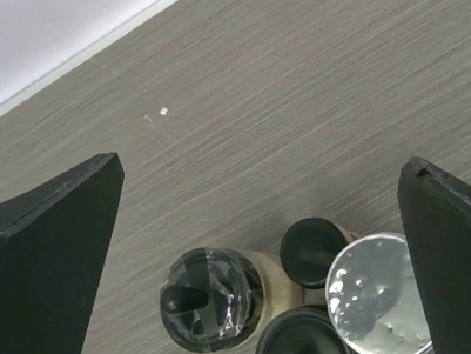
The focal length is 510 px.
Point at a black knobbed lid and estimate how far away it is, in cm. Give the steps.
Pixel: (210, 291)
Edge pixels: (212, 248), (212, 352)
Span in the image = 352 − 248 = 104 px
Actual span ≈ 5.9 cm
Depth = focal length × actual span / span in the image = 510 × 5.9 / 104 = 28.9 cm
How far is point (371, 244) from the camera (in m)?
0.245
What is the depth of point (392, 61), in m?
0.425
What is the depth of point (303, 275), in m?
0.295
